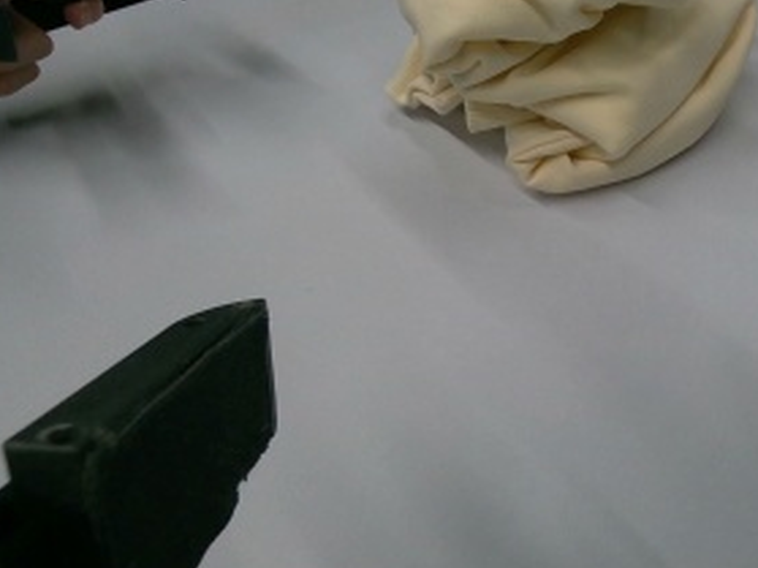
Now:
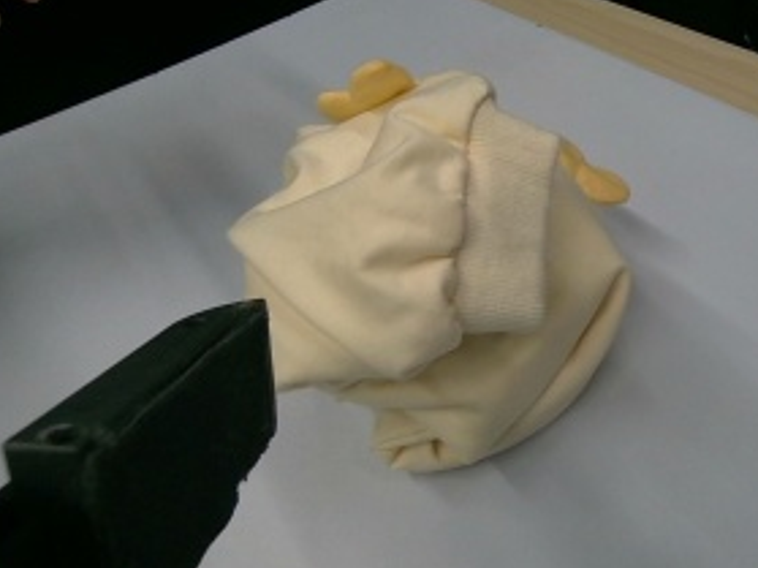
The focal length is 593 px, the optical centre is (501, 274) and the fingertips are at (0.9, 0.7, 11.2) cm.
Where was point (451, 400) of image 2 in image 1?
[602, 81]
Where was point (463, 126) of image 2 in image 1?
out of view
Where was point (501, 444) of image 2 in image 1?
[636, 159]
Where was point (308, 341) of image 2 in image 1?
out of view
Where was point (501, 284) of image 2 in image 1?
out of view
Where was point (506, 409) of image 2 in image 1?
[651, 104]
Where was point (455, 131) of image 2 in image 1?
out of view
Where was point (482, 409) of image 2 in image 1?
[631, 91]
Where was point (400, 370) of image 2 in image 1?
[570, 5]
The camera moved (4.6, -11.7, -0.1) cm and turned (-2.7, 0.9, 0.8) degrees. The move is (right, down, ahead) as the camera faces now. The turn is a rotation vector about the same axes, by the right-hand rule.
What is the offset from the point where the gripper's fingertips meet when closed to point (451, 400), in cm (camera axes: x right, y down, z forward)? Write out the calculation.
In image 1: (602, 81)
Lens distortion: small
Corrected for the turn = (602, 81) rotated by (2.7, -0.9, -0.8) degrees = (591, 49)
Parallax in y = 49 - 400 = -351 px
Pixels from centre = 49 - 274 = -225 px
Depth = (focal length * move down - pixels from centre * move ahead) / parallax = (593 * (-11.7) - (-225) * (-0.1)) / (-351) = (-6938.1 - 22.5) / (-351) = -6960.6 / (-351) = 19.8 cm
Right of the camera = (x - centre x) * depth / focal length = (451 - 501) * 19.8 / 593 = -1.7 cm
Down from the camera = (y - centre y) * depth / focal length = (400 - 274) * 19.8 / 593 = 4.2 cm
From the fingertips = (right, down, depth) - fingertips = (-1.7, 4.2, 19.8) - (0.9, 0.7, 11.2) = (-2.6, 3.5, 8.6) cm
Between the fingers? no
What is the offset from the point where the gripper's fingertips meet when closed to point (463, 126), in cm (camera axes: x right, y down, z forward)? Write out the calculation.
In image 1: out of view, so can't triangulate
Estimated depth ≈ 19.1 cm
Right of the camera = (x - centre x) * depth / focal length = (463 - 501) * 19.1 / 593 = -1.2 cm
Down from the camera = (y - centre y) * depth / focal length = (126 - 274) * 19.1 / 593 = -4.8 cm
From the fingertips = (right, down, depth) - fingertips = (-1.2, -4.8, 19.1) - (0.9, 0.7, 11.2) = (-2.1, -5.5, 7.9) cm
Between the fingers? no
